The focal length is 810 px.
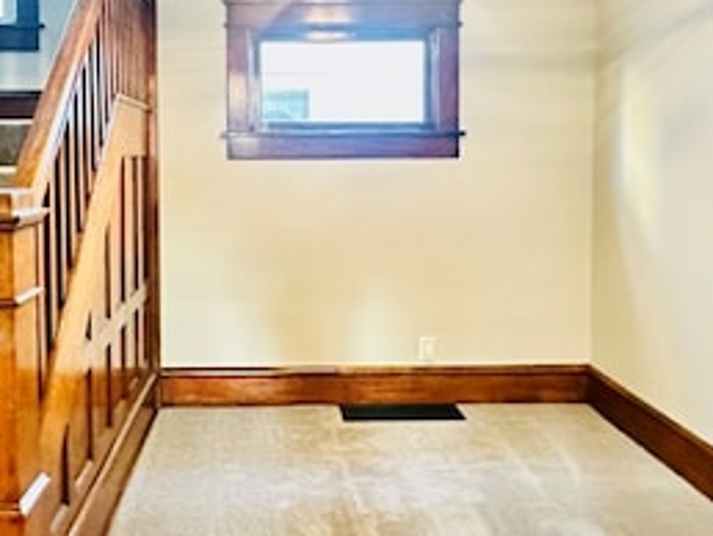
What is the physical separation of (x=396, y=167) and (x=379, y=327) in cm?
88

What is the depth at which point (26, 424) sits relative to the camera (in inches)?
78.1

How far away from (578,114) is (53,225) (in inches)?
123

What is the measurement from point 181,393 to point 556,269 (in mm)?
2166

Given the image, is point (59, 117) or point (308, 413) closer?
point (59, 117)

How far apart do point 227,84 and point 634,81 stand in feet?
6.71

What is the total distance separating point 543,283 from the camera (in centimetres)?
460

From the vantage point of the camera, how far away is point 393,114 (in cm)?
446

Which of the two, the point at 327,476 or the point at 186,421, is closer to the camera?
the point at 327,476

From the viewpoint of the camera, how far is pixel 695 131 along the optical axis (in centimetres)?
350

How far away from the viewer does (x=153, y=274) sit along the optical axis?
4213 millimetres

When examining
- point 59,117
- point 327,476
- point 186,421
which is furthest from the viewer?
point 186,421

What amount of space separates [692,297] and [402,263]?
1.46 meters

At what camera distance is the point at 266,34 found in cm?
423

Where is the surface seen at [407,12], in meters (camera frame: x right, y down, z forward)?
(0.27, -1.39, 4.29)

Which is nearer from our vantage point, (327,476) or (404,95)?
(327,476)

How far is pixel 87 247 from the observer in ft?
8.64

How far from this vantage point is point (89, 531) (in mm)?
2675

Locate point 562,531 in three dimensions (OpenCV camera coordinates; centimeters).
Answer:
(73, 94, 315)

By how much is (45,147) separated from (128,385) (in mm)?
1776

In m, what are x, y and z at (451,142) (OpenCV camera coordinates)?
(0.50, -0.70, 4.43)

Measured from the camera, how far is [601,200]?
175 inches

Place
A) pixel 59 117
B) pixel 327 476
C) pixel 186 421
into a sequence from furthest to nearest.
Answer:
pixel 186 421 > pixel 327 476 > pixel 59 117
